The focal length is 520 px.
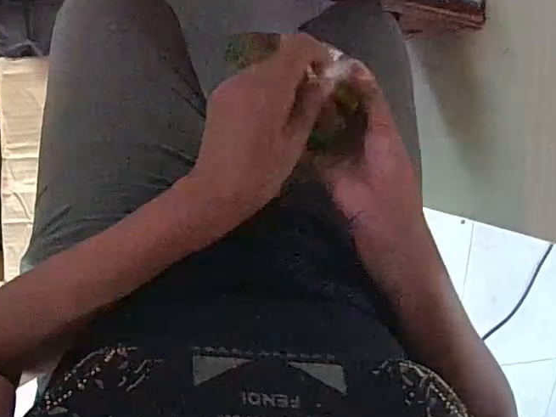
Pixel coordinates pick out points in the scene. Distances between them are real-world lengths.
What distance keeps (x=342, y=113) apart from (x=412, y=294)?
15.3cm

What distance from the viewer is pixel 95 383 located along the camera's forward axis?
0.756 ft

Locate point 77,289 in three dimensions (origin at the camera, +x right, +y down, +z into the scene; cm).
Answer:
(-12.9, 5.4, 31.9)

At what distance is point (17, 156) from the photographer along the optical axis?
579 millimetres

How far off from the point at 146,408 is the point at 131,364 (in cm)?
3.0

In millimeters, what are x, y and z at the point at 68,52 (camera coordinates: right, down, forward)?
(-201, -152, 462)

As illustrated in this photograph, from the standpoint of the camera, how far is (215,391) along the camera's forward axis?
0.240 meters

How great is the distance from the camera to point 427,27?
0.712 m

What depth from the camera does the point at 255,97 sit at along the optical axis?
33.6 cm

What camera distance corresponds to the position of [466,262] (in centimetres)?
111.2

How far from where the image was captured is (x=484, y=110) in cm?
61.9

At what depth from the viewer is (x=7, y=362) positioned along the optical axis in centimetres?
31.9

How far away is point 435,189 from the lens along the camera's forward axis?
2.451 feet

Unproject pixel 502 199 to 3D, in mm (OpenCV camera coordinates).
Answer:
(267, -7, 578)
